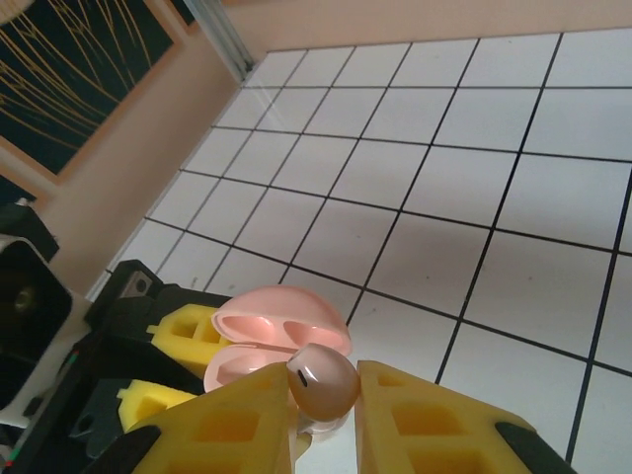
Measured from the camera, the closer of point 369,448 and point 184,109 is point 369,448.
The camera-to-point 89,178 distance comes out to 62 centimeters.
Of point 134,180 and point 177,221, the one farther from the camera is point 134,180.
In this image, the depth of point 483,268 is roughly 37 centimeters.
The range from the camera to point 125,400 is 13 centimeters.
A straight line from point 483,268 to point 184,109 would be 61 centimeters long.
